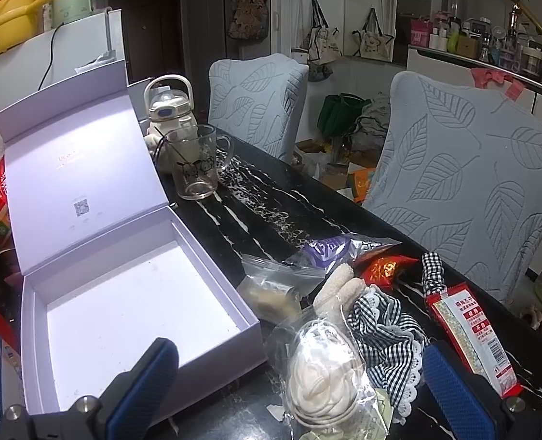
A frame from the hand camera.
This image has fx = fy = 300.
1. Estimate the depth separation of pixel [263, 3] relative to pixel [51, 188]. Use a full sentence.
How much farther pixel [263, 3] is than pixel [51, 188] from the camera: 1441 millimeters.
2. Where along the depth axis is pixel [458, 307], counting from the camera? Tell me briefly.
The distance from the camera to pixel [458, 307] is 241 millimeters.
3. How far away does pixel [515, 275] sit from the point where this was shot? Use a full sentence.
From where the picture was taken, pixel [515, 275] is about 416 millimeters away.
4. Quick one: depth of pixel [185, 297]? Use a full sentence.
The distance from the camera to pixel [185, 297] comes out to 310 millimeters.
